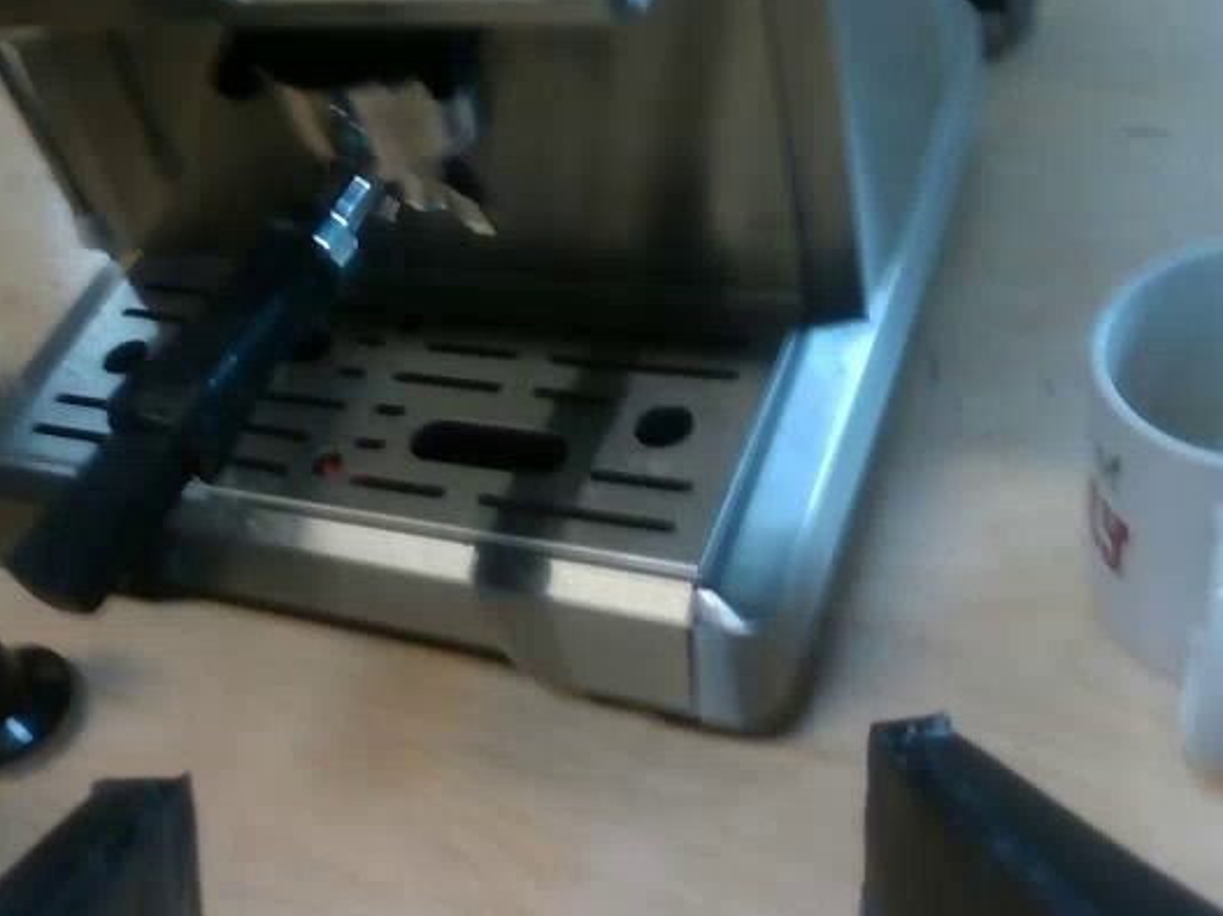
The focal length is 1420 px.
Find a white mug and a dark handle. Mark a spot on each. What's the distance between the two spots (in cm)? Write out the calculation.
White mug: pixel (1159, 475), depth ≈ 35.8 cm
Dark handle: pixel (201, 408), depth ≈ 35.1 cm
Difference in the image plane ≈ 23.9 cm
Depth difference = 35.8 - 35.1 = 0.7 cm
Total distance = sqrt(difference in the image plane^2 + depth difference^2) = sqrt(23.9^2 + 0.7^2) = 23.9 cm
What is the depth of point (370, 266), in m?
0.54
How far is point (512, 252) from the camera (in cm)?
50.2
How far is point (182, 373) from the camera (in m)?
0.36
